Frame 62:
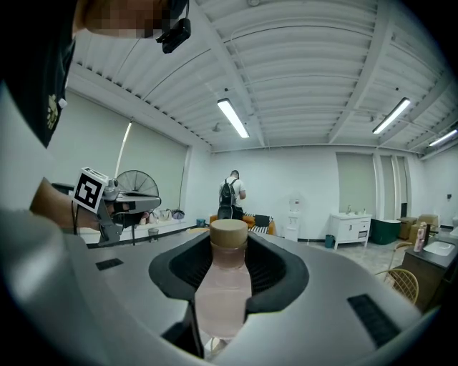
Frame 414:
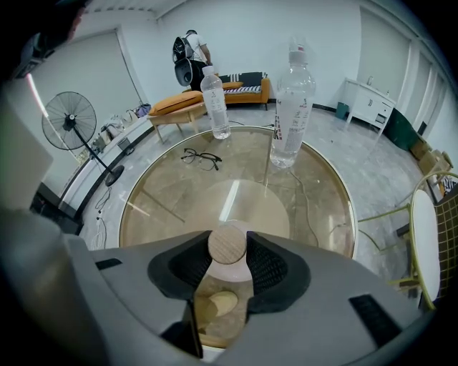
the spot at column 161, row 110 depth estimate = 2.6 ft
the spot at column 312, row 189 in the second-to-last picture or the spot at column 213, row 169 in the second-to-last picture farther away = the spot at column 213, row 169 in the second-to-last picture
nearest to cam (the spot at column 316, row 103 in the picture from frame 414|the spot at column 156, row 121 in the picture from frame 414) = the spot at column 156, row 121 in the picture from frame 414
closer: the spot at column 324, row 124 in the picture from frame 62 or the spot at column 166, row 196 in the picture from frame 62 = the spot at column 324, row 124 in the picture from frame 62
